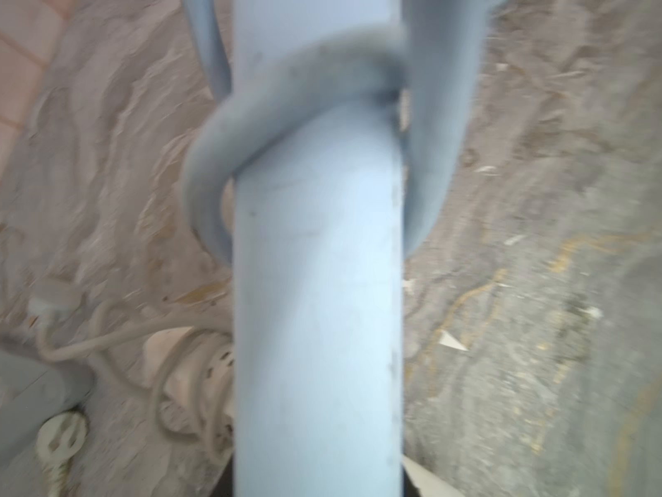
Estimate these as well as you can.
The power strip near <214, 375> vs the surface at <82, 208>: is the first one farther from the camera? Return a boolean.
false
please estimate depth for the surface at <34, 99>
Use cm. Digits only.
29.3
Under 10 cm from the camera, the surface at <105, 213>? Return a boolean.
false
How much distance separates the camera from the surface at <17, 364>, in cm? Digits only.
22.9
At what distance from the camera does the surface at <19, 335> appear, in cm? Digits only.
25.1
